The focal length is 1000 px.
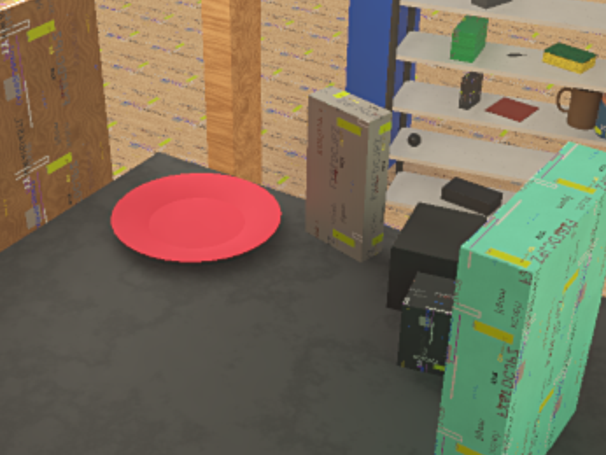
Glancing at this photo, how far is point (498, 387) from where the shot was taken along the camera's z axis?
73.9cm

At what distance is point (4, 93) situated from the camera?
4.123 ft

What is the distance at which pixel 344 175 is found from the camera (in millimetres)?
1140

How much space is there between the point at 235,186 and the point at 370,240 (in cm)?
22.0

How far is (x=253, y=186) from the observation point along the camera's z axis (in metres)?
1.29

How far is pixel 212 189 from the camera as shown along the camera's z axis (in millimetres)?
1296

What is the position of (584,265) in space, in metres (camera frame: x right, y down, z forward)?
(0.224, 0.030, 0.794)

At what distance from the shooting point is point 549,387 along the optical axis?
0.83 meters

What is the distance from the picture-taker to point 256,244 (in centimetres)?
117.9

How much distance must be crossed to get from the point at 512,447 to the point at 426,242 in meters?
0.32

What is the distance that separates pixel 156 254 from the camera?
1158 mm

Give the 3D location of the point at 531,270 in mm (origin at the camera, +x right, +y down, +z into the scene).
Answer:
(156, 29, 679)

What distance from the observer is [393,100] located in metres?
2.69

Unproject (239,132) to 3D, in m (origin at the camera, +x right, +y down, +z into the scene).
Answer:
(-0.154, -0.230, 2.432)

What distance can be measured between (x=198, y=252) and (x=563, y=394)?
0.47 metres

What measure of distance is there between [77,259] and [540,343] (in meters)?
0.61
